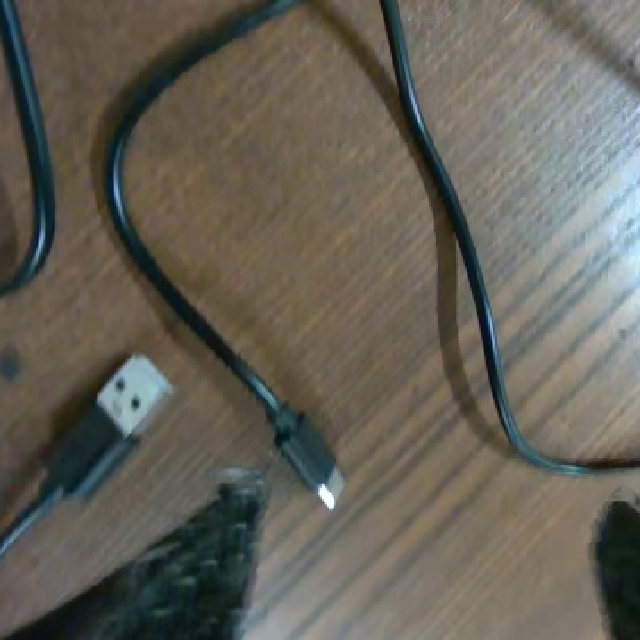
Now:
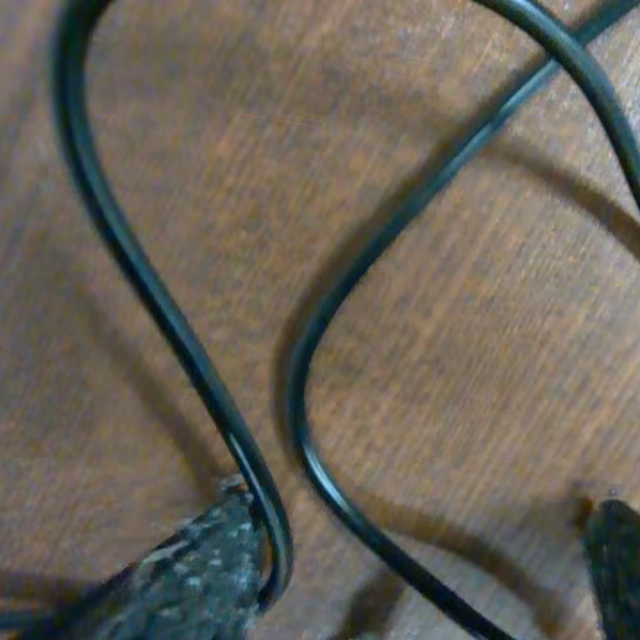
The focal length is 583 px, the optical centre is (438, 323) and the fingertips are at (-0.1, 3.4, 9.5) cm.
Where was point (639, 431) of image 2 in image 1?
[376, 247]
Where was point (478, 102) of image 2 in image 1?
out of view
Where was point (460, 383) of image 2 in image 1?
[254, 176]
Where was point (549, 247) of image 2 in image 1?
[342, 94]
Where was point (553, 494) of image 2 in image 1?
[305, 279]
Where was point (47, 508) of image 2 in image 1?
out of view
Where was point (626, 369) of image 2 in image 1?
[377, 198]
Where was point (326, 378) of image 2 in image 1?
[146, 144]
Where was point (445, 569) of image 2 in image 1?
[213, 318]
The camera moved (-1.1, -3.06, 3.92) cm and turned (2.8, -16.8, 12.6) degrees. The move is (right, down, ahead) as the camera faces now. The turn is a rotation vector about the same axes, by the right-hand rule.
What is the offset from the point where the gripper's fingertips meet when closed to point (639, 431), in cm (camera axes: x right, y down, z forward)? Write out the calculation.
Match in image 1: (376, 247)
Lens distortion: small
Corrected for the turn = (376, 247) rotated by (-2.8, 16.8, -12.6) degrees = (535, 272)
Shift in y = 272 - 431 = -159 px
Pixels from centre = 272 - 323 = -51 px
Depth = (focal length * move down - pixels from centre * move ahead) / shift = (583 * (-3.06) - (-51) * 3.92) / (-159) = (-1783.98 - (-199.92)) / (-159) = -1584.06 / (-159) = 10.0 cm
Right of the camera = (x - centre x) * depth / focal length = (639 - 438) * 10.0 / 583 = 3.4 cm
Down from the camera = (y - centre y) * depth / focal length = (431 - 323) * 10.0 / 583 = 1.9 cm
From the fingertips = (right, down, depth) - fingertips = (3.4, 1.9, 10.0) - (-0.1, 3.4, 9.5) = (3.5, -1.5, 0.5) cm
Between the fingers? maybe
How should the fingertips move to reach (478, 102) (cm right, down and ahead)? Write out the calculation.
Match in image 1: out of view, so can't triangulate
Estimated depth ~ 9.3 cm
Right of the camera = (x - centre x) * depth / focal length = (478 - 438) * 9.3 / 583 = 0.6 cm
Down from the camera = (y - centre y) * depth / focal length = (102 - 323) * 9.3 / 583 = -3.5 cm
From the fingertips = (right, down, depth) - fingertips = (0.6, -3.5, 9.3) - (-0.1, 3.4, 9.5) = (0.7, -6.9, -0.2) cm
Between the fingers? no
